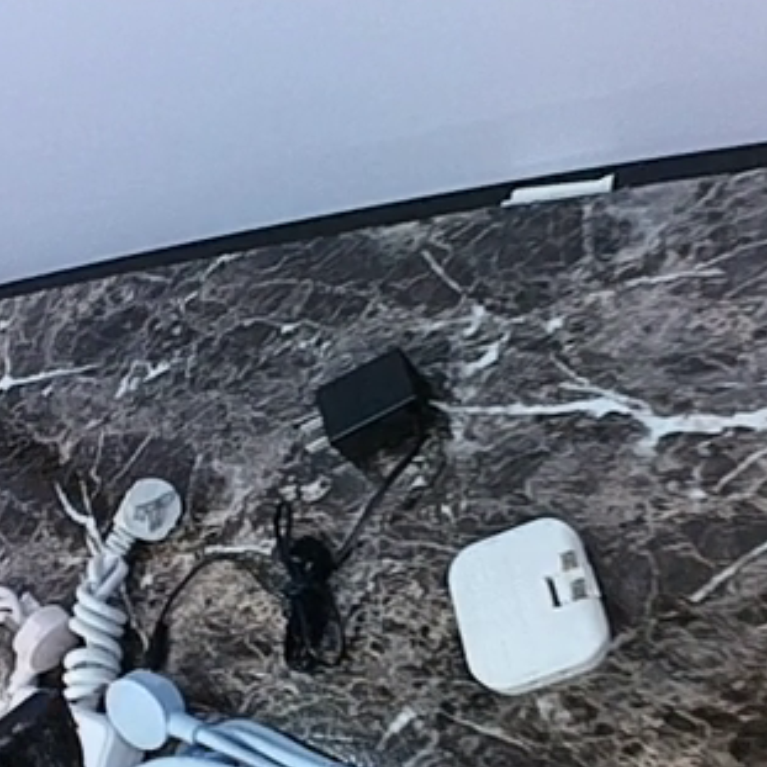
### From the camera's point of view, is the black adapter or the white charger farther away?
black adapter

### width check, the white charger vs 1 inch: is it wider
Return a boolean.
true

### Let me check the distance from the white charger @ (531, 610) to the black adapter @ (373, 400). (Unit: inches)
5.1

